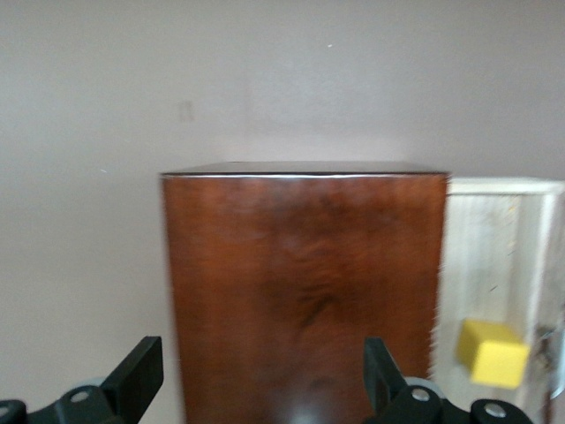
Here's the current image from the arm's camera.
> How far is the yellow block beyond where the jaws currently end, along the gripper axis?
Approximately 18.0 cm.
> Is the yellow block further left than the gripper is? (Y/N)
N.
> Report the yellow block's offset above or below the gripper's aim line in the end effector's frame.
Down: 9.7 cm.
